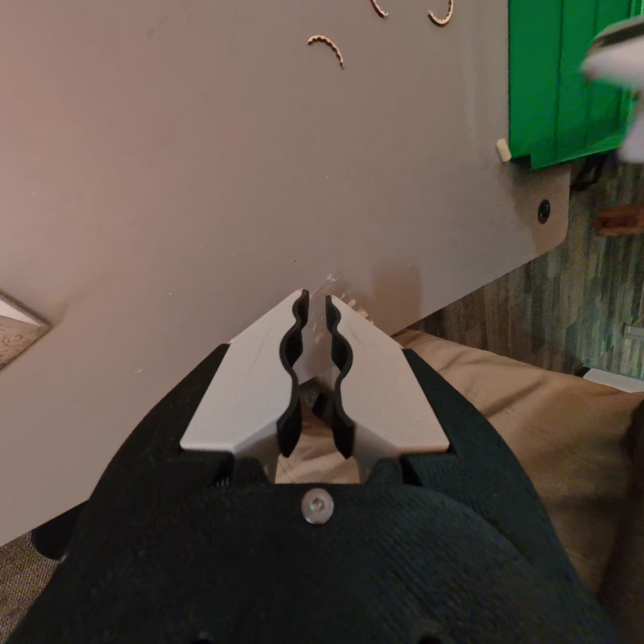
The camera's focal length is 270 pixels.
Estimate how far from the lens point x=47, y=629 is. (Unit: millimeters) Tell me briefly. From where the picture was taken, point x=47, y=629 is about 40 millimeters away.
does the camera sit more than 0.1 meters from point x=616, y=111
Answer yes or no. yes
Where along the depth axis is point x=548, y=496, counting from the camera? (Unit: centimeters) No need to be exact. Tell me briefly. The range from the camera to point x=548, y=496 is 24 centimeters.
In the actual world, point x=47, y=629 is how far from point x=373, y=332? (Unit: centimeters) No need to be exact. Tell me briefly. In the real scene, point x=47, y=629 and point x=373, y=332 are separated by 10 centimeters, point to point.
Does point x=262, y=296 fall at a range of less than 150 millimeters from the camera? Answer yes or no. no
